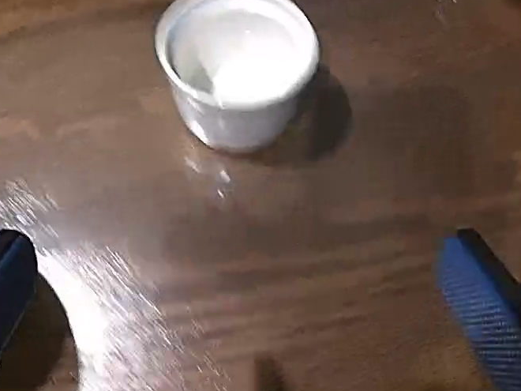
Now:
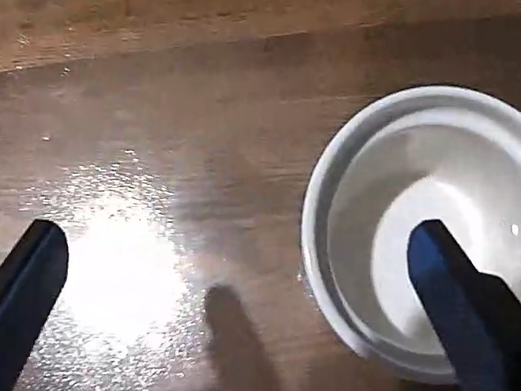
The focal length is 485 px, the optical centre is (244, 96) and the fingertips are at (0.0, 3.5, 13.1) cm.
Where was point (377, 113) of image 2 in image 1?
[196, 0]
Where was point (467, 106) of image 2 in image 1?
out of view
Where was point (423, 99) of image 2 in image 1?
out of view
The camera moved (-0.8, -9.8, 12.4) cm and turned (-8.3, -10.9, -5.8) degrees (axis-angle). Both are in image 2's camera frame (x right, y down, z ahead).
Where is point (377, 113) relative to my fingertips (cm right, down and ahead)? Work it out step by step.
Same point in image 1: (196, 0)
Lens distortion: small
With the camera's turn undone = (196, 0) rotated by (8.3, 10.9, 5.8) degrees = (303, -76)
Shift in y = -76 − 113 = -189 px
Pixels from centre = -76 − 96 = -172 px
Depth = (focal length × move down − pixels from centre × move ahead) / shift = (485 × (-9.8) − (-172) × 12.4) / (-189) = (-4753 − (-2132.8)) / (-189) = -2620.2 / (-189) = 13.9 cm
Right of the camera = (x − centre x) × depth / focal length = (377 − 244) × 13.9 / 485 = 3.8 cm
Down from the camera = (y − centre y) × depth / focal length = (113 − 96) × 13.9 / 485 = 0.5 cm
From the fingertips = (right, down, depth) − fingertips = (3.8, 0.5, 13.9) − (0.0, 3.5, 13.1) = (3.8, -3.0, 0.8) cm
Would closing now pinch that exact spot? no
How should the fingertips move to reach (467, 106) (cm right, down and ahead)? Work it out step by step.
Same point in image 1: out of view, so can't triangulate
Depth ≈ 13.3 cm
Right of the camera ≈ 6.6 cm
Down from the camera ≈ 0.3 cm
From the fingertips = (right, down, depth) − fingertips = (6.6, 0.3, 13.3) − (0.0, 3.5, 13.1) = (6.6, -3.2, 0.2) cm
Would closing now pinch that exact spot? no
